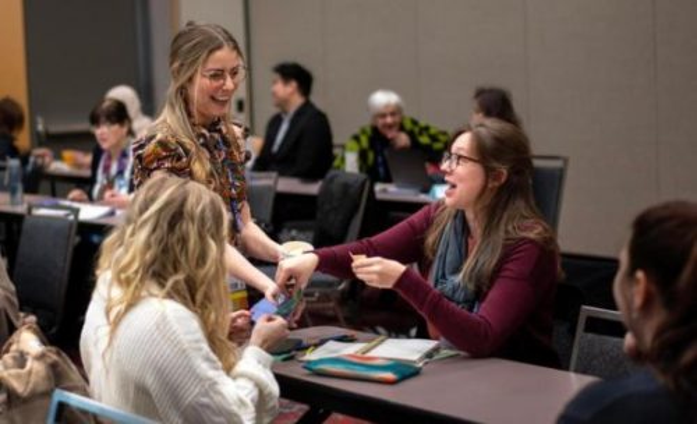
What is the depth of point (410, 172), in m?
6.371
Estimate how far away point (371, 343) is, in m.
2.818
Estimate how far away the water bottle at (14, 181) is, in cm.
641.4
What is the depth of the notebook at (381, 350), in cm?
277.3
